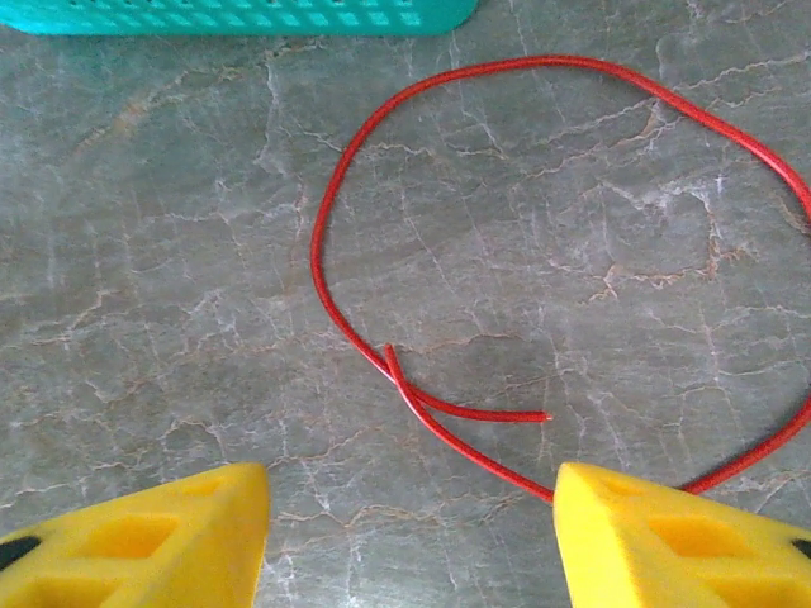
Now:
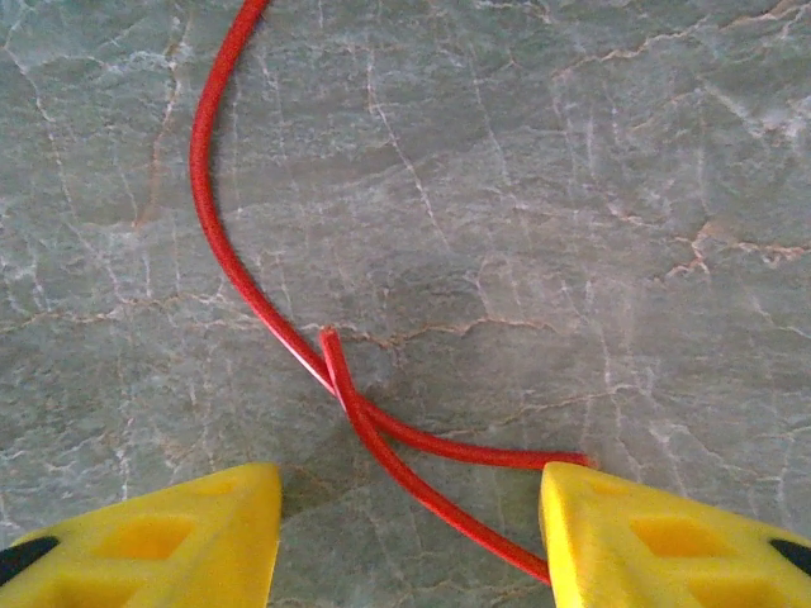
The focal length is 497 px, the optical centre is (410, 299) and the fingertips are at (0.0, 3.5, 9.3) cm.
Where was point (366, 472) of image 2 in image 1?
[416, 428]
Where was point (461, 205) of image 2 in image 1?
[460, 269]
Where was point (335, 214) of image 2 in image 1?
[389, 281]
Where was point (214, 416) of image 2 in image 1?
[330, 399]
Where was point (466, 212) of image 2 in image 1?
[463, 273]
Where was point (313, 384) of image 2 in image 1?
[382, 378]
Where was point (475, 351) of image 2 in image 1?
[475, 354]
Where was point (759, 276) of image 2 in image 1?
[651, 295]
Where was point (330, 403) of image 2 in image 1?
[392, 389]
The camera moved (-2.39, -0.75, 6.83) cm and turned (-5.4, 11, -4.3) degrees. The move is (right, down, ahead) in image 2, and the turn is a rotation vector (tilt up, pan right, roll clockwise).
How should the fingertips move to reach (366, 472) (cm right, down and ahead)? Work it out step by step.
Same point in image 1: (416, 428)
Lens distortion: small
Without the rotation = (416, 428) rotated by (5.4, -11, 4.3) degrees = (312, 377)
Disparity in y = 377 - 472 = -95 px
Pixels from centre = 377 - 299 = 78 px
Depth = (focal length * move down - pixels from centre * move ahead) / disparity = (497 * (-0.75) - 78 * 6.83) / (-95) = (-372.75 - 532.74) / (-95) = -905.49 / (-95) = 9.5 cm
Right of the camera = (x - centre x) * depth / focal length = (366 - 410) * 9.5 / 497 = -0.8 cm
Down from the camera = (y - centre y) * depth / focal length = (472 - 299) * 9.5 / 497 = 3.3 cm
From the fingertips = (right, down, depth) - fingertips = (-0.8, 3.3, 9.5) - (0.0, 3.5, 9.3) = (-0.8, -0.2, 0.2) cm
Between the fingers? yes
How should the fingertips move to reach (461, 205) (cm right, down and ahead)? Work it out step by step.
Same point in image 1: (460, 269)
Lens distortion: small
Without the rotation = (460, 269) rotated by (5.4, -11, 4.3) degrees = (368, 222)
Disparity in x = 368 - 461 = -93 px
Pixels from centre = 368 - 410 = -42 px
Depth = (focal length * move right - pixels from centre * move ahead) / disparity = (497 * (-2.39) - (-42) * 6.83) / (-93) = (-1187.83 - (-286.86)) / (-93) = -900.97 / (-93) = 9.7 cm
Right of the camera = (x - centre x) * depth / focal length = (461 - 410) * 9.7 / 497 = 1.0 cm
Down from the camera = (y - centre y) * depth / focal length = (205 - 299) * 9.7 / 497 = -1.8 cm
From the fingertips = (right, down, depth) - fingertips = (1.0, -1.8, 9.7) - (0.0, 3.5, 9.3) = (1.0, -5.3, 0.4) cm
Between the fingers? no
